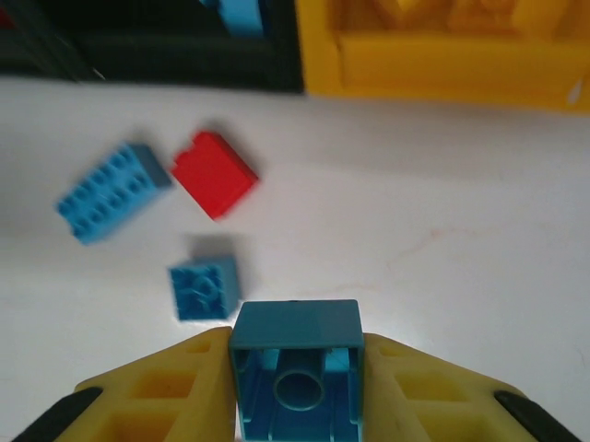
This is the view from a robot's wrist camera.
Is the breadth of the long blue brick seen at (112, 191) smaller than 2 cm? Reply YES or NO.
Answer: NO
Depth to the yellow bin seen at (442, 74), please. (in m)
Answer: 0.141 m
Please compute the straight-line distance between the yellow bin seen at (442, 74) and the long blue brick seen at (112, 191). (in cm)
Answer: 17.7 cm
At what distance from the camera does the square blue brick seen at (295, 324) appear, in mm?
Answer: 85 mm
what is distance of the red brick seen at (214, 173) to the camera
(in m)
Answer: 0.193 m
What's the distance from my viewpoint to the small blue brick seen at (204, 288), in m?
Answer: 0.207 m
